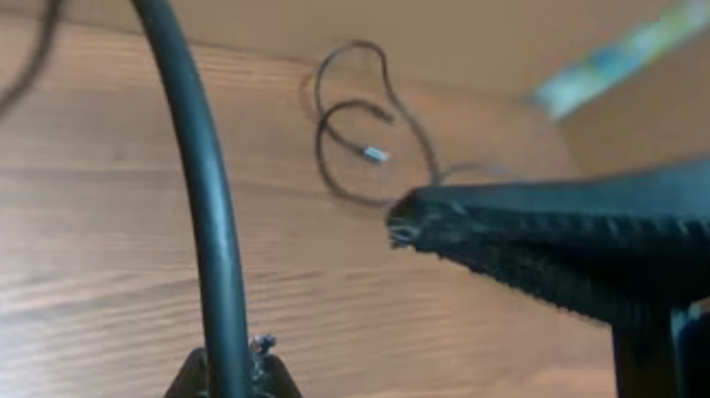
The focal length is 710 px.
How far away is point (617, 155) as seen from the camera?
1047mm

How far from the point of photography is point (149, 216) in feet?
2.021

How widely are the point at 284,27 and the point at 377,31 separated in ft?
0.384

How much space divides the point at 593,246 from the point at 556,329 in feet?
2.543

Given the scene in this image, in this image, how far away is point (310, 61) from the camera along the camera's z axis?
0.829 metres

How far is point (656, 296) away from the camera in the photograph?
0.173 meters

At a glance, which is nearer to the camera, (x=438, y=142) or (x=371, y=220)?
(x=371, y=220)

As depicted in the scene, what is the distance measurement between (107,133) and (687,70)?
750 mm

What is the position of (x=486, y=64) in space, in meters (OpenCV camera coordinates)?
(0.168, -0.178, 0.951)

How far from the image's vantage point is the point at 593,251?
159mm

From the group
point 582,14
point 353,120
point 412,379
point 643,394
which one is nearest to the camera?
point 643,394

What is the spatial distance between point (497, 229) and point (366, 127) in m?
0.707

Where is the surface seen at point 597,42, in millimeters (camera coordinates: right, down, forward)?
(315, -209, 976)

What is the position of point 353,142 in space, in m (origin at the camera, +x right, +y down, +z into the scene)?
(-0.004, -0.066, 0.820)

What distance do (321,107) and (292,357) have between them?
0.970 ft

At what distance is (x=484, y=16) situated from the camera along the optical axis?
84.2 cm

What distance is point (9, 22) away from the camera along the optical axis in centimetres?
60.4

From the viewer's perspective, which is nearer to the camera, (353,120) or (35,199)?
(35,199)

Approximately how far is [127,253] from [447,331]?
1.177ft

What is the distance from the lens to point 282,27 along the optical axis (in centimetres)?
75.1

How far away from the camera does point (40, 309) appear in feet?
1.719

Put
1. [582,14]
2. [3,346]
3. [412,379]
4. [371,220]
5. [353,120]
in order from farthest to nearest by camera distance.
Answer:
[582,14] > [353,120] > [371,220] > [412,379] > [3,346]

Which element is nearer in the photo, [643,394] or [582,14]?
[643,394]
